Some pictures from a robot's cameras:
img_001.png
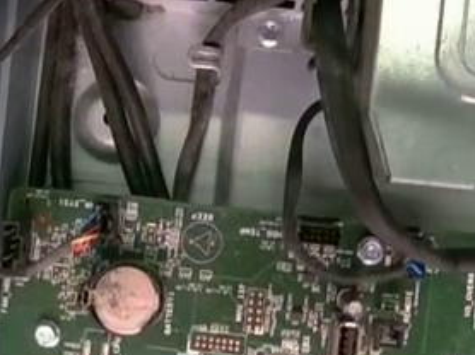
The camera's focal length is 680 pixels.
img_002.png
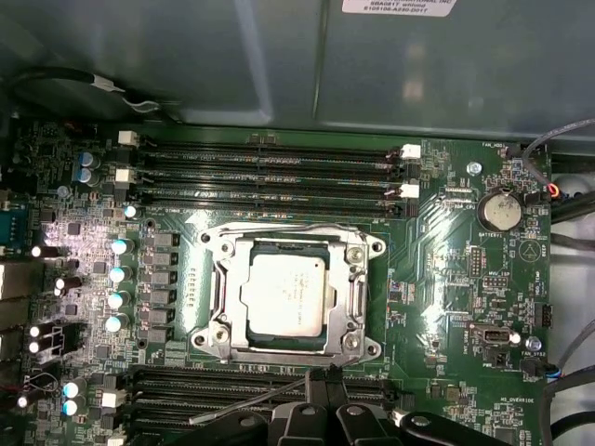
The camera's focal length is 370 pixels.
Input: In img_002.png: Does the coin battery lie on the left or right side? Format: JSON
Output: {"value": "right"}
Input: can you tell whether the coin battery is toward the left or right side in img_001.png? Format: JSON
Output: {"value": "left"}
